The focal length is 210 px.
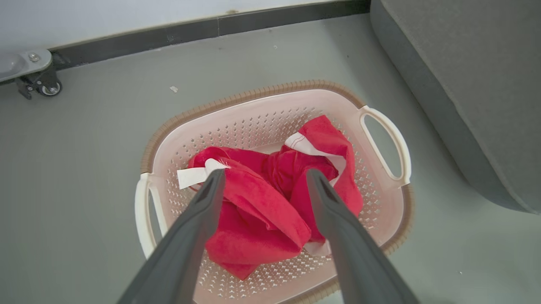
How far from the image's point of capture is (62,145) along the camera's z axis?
358 millimetres

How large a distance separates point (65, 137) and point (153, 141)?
268 millimetres

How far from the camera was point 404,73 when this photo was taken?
44.9 cm

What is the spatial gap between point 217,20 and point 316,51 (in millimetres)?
252

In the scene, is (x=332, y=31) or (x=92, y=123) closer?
(x=92, y=123)

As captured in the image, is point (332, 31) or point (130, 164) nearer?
point (130, 164)

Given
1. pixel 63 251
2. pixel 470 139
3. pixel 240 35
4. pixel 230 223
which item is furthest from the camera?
pixel 240 35

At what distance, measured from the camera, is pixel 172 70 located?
0.451 meters

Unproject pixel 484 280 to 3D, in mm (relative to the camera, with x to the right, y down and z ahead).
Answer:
(411, 258, 369)

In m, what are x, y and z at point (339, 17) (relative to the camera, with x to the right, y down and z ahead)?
(0.200, -0.374, 0.589)

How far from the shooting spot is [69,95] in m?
0.390

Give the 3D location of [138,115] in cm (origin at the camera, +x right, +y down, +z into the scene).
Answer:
(-26.0, -6.3, 40.4)

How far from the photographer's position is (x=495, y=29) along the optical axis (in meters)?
0.290

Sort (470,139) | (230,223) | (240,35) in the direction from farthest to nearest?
(240,35), (470,139), (230,223)

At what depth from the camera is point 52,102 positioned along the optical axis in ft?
1.243

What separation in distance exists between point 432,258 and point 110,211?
57.7 cm

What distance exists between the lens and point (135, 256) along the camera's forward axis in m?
0.325

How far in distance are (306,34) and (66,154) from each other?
1.941 feet

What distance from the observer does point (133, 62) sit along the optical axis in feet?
1.442

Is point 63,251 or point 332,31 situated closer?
point 63,251

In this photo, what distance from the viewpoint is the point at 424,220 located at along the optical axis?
1.297 ft

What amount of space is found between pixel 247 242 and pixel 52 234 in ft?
1.098

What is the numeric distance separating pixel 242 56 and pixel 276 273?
45.4cm
